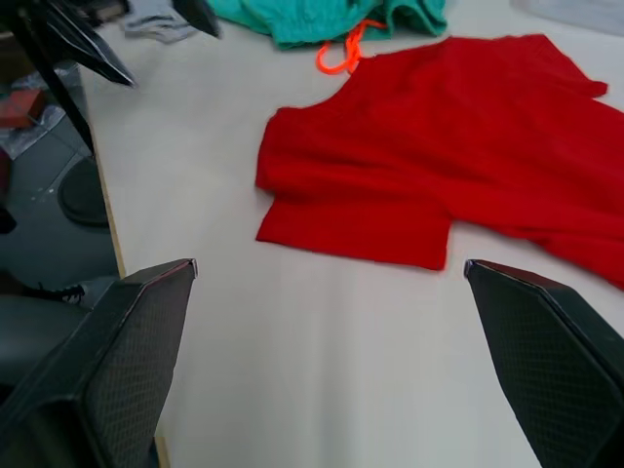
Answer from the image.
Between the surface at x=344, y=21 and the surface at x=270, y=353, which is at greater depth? The surface at x=344, y=21 is farther.
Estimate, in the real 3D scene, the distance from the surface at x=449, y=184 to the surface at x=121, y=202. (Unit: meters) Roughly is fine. Somewhere around 0.25 meters.
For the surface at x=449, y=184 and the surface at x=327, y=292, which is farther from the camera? the surface at x=449, y=184
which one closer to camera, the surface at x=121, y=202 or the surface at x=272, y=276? Should be the surface at x=272, y=276.
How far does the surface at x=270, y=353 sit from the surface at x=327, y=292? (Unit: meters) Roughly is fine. ~0.05 meters
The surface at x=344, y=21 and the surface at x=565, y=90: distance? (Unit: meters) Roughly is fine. About 0.23 meters apart.
